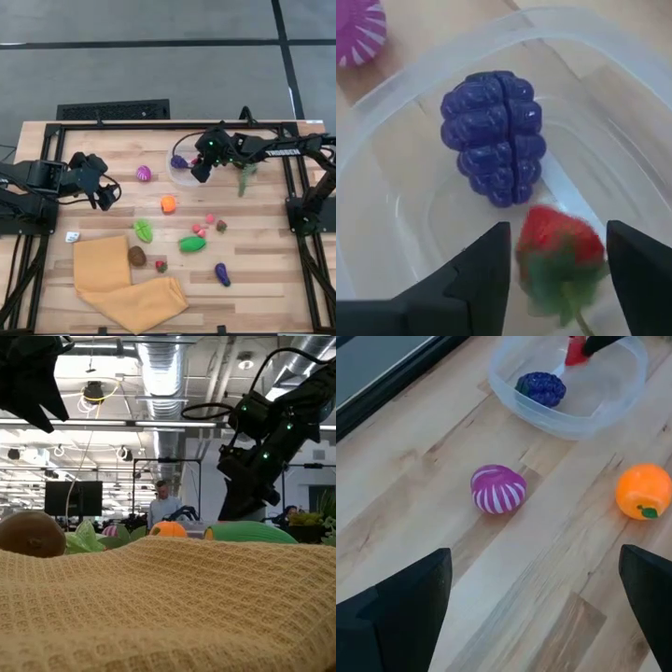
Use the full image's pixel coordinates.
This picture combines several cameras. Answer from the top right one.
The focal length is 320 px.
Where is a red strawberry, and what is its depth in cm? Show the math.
Location: (552, 256)
Endpoints: (520, 275), (602, 279)
Span in the image = √((602 - 520)² + (279 - 275)²) = 82 px
Actual span ≈ 2.8 cm
Distance from the camera = focal length × actual span / span in the image = 320 × 2.8 / 82 = 10.9 cm
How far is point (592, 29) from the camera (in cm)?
20.9
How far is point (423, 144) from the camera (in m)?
0.192
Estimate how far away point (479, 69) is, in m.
0.205
